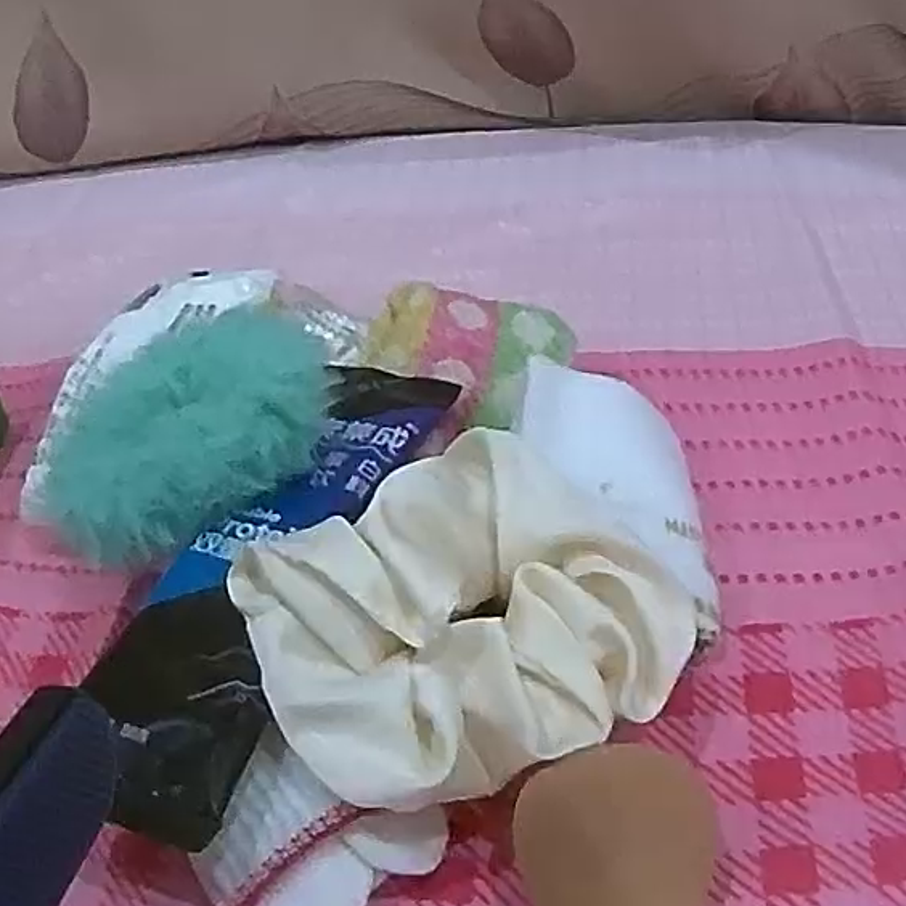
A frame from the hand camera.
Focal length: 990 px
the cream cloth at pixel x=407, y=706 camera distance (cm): 19.2
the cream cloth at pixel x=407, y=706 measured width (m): 0.087
